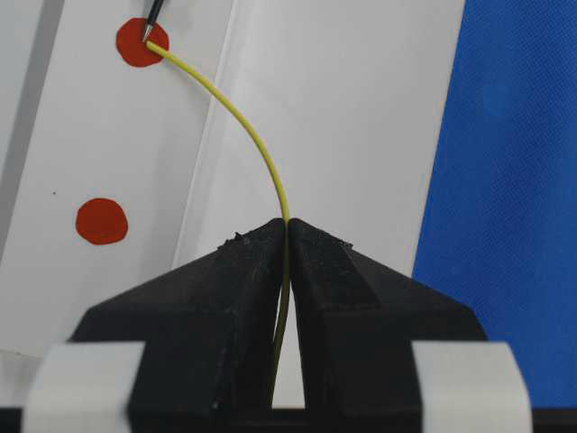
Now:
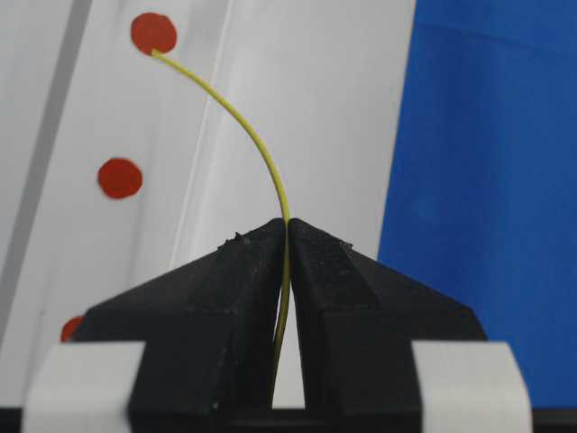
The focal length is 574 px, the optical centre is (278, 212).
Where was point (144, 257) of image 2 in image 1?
[170, 135]
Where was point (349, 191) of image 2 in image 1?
[402, 74]
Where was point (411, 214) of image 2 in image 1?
[470, 104]
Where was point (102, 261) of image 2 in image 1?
[121, 138]
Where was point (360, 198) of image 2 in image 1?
[414, 83]
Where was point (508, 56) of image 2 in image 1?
out of view
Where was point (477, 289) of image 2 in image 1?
[541, 190]
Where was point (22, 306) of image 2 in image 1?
[31, 187]
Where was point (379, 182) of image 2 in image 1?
[436, 65]
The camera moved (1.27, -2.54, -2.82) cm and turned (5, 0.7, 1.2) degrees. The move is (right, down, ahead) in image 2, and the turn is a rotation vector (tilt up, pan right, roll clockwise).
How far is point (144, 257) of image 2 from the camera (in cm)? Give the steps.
In image 1: (170, 135)
Lens distortion: small
Corrected for the turn = (170, 135) rotated by (-5, -0.7, -1.2) degrees = (163, 188)
Disparity in y = 188 - 257 = -69 px
Pixels from centre = 188 - 212 = -24 px
Depth = (focal length · move down - pixels from centre · move ahead) / disparity = (574 · (-2.54) - (-24) · (-2.82)) / (-69) = (-1457.96 - 67.68) / (-69) = -1525.64 / (-69) = 22.1 cm
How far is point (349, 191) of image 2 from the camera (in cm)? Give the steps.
In image 1: (402, 74)
Lens distortion: small
Corrected for the turn = (402, 74) rotated by (-5, -0.7, -1.2) degrees = (390, 124)
Disparity in y = 124 - 191 = -67 px
Pixels from centre = 124 - 212 = -88 px
Depth = (focal length · move down - pixels from centre · move ahead) / disparity = (574 · (-2.54) - (-88) · (-2.82)) / (-67) = (-1457.96 - 248.16) / (-67) = -1706.12 / (-67) = 25.5 cm
